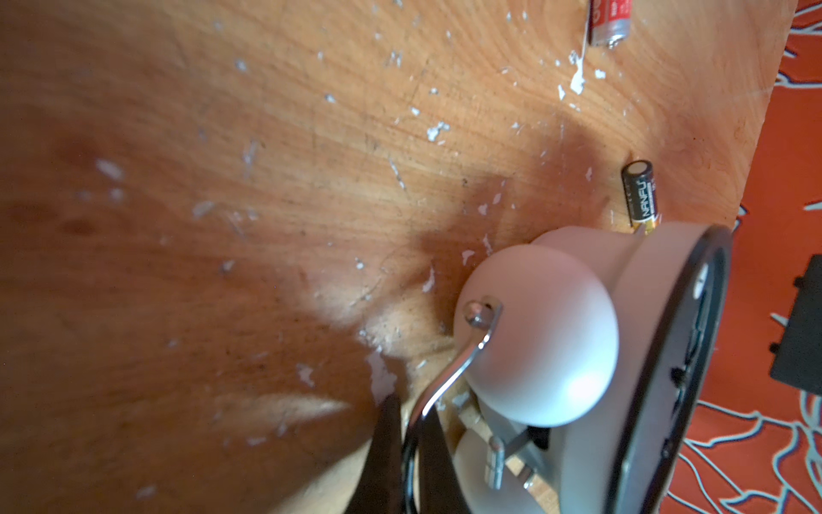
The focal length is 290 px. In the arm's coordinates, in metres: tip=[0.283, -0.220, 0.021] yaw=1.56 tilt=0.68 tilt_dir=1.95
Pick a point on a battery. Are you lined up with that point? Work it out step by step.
Battery: pixel (617, 25)
Where the gripper would land if it went straight down: (407, 402)
Offset right in the picture ≈ 0.097 m
Offset up in the picture ≈ 0.126 m
Picture right, in the arm's axes = (cos(yaw), sin(yaw)) = (cos(1.56), sin(1.56)) = (0.011, 1.000)
Picture up, in the arm's axes = (-sin(yaw), cos(yaw)) = (-1.000, 0.011)
Move = offset right × picture right + offset up × picture up = 0.097 × (0.011, 1.000) + 0.126 × (-1.000, 0.011) = (-0.125, 0.098) m
Target = tip + move = (0.283, -0.220) + (-0.125, 0.098) = (0.158, -0.122) m
Distance to move = √((-0.125)² + 0.098²) = 0.159 m
Lined up (within 0.02 m)? 0.159 ≥ 0.02, so no
